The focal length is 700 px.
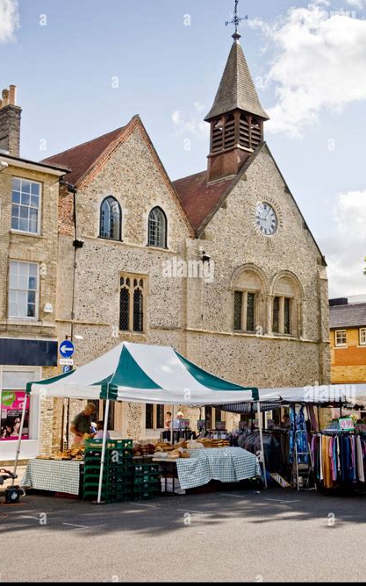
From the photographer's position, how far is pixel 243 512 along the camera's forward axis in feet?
40.6

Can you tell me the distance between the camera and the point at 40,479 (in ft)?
49.0

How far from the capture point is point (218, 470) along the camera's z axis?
51.5ft

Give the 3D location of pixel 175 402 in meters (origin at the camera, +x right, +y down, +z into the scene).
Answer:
(-0.17, 2.31, 14.73)

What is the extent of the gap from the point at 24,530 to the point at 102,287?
14477 millimetres

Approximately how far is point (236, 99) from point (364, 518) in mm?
24770

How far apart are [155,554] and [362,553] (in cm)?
255

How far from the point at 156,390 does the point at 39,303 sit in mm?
8940

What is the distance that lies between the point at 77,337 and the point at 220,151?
45.7 ft

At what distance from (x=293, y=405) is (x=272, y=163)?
1809cm

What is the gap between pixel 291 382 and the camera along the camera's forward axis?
31534mm

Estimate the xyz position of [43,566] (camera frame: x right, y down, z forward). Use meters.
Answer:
(-1.56, 3.05, 7.79)

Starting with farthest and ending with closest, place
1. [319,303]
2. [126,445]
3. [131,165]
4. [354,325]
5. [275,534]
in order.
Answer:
[354,325] → [319,303] → [131,165] → [126,445] → [275,534]

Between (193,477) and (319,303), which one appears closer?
(193,477)

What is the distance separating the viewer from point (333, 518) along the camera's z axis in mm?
11464

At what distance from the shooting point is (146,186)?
26427 mm

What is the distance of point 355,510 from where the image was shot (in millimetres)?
12616

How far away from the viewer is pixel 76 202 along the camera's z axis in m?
24.0

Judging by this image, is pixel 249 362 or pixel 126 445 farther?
pixel 249 362

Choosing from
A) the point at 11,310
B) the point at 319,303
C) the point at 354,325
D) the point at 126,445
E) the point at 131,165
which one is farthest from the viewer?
the point at 354,325

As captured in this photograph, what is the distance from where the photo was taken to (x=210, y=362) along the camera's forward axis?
27731mm

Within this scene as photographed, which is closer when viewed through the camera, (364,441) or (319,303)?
(364,441)

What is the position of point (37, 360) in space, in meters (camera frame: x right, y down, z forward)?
(-4.53, 2.11, 21.68)
